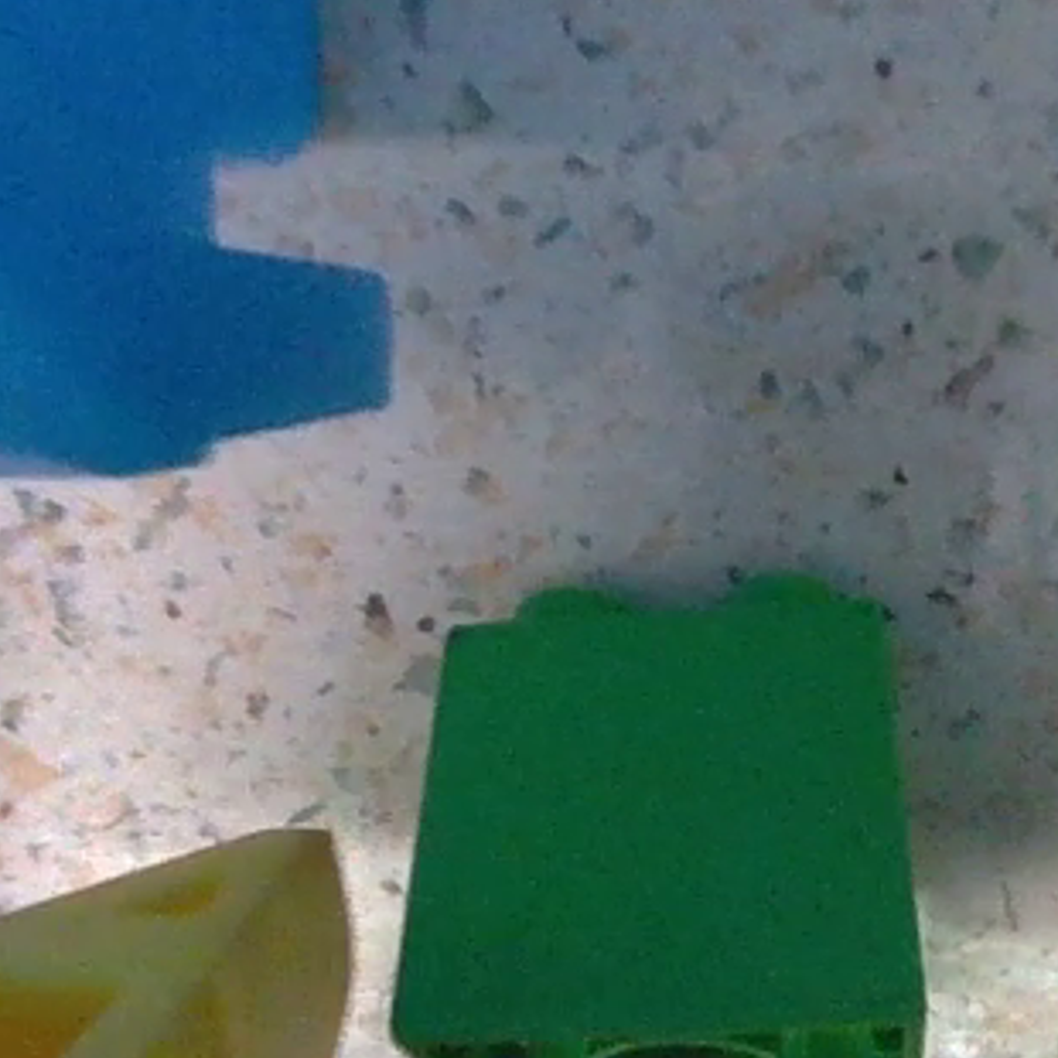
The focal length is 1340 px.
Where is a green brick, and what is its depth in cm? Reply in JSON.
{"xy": [667, 810], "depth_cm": 8.6}
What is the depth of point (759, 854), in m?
0.083
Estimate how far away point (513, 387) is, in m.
0.107
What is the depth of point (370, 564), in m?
0.109
